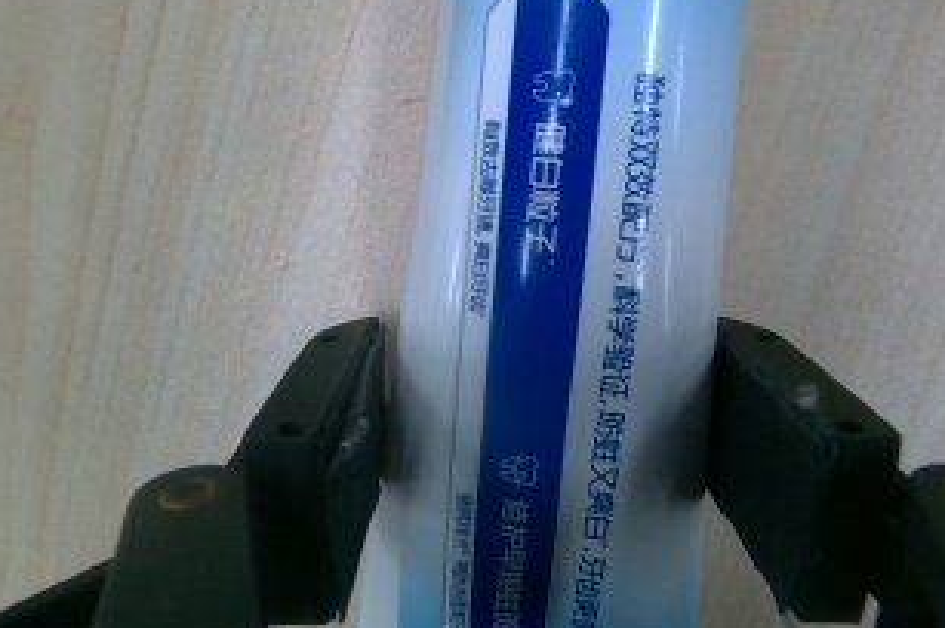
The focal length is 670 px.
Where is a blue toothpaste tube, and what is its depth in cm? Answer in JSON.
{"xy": [537, 534], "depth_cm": 7.7}
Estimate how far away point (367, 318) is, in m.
0.109
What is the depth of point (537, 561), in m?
0.078
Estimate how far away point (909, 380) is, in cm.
10.8
